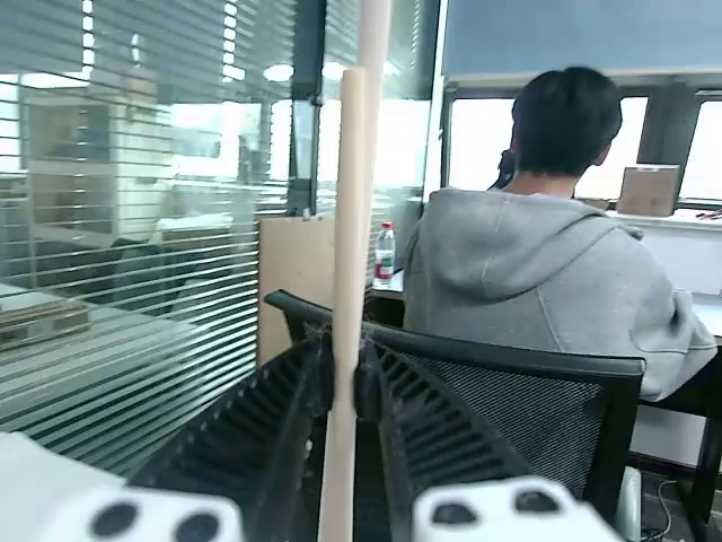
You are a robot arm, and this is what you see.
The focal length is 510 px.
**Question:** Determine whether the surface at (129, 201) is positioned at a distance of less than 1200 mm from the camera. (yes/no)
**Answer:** Yes.

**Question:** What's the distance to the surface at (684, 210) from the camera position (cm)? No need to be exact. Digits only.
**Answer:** 197

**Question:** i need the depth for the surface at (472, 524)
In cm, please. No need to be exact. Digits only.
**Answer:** 7

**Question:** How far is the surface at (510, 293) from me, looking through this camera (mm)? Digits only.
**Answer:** 876

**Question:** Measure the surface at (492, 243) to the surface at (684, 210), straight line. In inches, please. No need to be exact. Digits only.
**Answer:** 58

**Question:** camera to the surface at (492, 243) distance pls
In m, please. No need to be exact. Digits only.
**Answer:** 0.90

